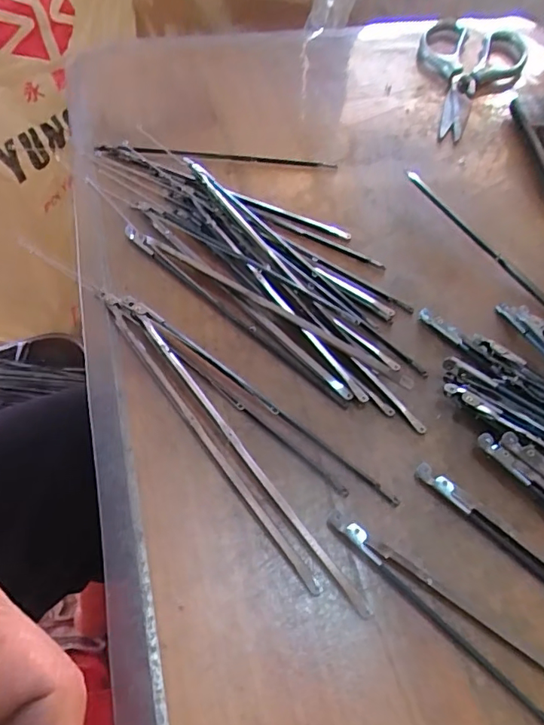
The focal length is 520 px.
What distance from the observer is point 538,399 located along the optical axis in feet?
0.796

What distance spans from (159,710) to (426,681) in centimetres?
9.5

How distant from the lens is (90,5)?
2.370ft

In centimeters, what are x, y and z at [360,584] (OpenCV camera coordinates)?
(3.5, 8.8, 20.3)

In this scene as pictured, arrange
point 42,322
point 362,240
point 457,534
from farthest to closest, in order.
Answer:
1. point 42,322
2. point 362,240
3. point 457,534

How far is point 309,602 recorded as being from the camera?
19.9 centimetres

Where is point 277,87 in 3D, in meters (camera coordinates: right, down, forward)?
(0.005, -0.260, 0.489)

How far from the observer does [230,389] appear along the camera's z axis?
0.252 m

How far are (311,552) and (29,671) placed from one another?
0.116m

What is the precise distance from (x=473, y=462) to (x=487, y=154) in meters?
0.262

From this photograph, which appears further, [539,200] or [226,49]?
[226,49]

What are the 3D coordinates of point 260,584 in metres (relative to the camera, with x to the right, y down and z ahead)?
(-0.005, 0.088, 0.204)

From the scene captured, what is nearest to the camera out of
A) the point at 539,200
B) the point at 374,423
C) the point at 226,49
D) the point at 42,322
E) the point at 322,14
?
the point at 374,423

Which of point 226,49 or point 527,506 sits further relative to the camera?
point 226,49

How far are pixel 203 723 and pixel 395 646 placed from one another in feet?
0.239

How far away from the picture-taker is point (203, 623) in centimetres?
19.5

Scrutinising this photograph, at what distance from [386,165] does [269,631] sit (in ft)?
1.042

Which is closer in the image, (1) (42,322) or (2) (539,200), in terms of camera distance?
(2) (539,200)

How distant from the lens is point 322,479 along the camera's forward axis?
0.756ft

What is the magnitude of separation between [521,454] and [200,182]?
24.5 centimetres

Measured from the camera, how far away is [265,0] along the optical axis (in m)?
0.788

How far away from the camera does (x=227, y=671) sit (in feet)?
0.608

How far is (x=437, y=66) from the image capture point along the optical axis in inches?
18.23
